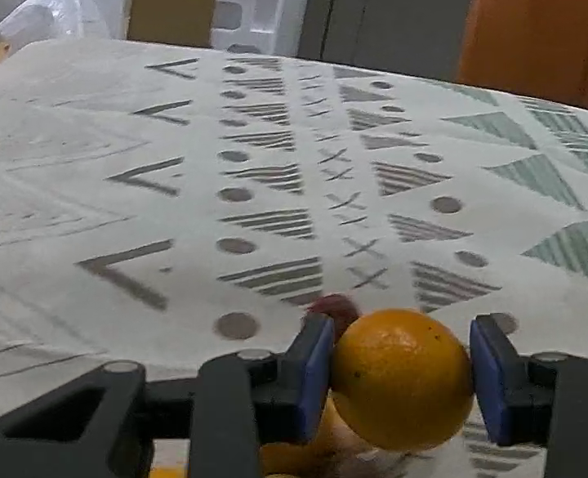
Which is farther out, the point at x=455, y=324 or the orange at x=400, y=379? point at x=455, y=324
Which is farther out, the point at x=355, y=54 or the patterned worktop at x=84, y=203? point at x=355, y=54
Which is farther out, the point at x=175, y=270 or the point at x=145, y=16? point at x=145, y=16
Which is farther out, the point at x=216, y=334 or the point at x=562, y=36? point at x=562, y=36
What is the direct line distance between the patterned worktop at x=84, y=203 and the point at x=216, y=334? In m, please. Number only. 0.112
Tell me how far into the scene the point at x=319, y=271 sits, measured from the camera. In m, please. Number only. 0.291
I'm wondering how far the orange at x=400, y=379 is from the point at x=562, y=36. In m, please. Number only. 0.771
